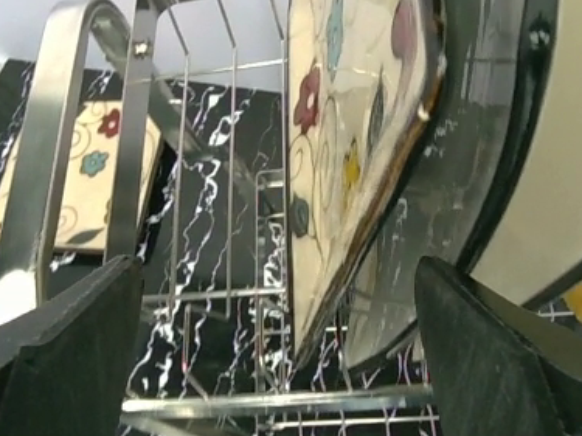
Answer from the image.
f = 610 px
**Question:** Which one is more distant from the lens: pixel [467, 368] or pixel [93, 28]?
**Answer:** pixel [93, 28]

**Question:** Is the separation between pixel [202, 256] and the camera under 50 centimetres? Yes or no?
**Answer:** no

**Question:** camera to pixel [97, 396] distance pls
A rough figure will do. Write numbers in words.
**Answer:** eleven centimetres

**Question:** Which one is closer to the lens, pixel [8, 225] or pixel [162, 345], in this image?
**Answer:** pixel [8, 225]

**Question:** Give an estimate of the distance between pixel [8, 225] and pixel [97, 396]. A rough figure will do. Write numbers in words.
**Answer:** fifteen centimetres

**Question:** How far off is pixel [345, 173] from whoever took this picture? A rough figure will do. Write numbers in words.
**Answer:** twenty-one centimetres

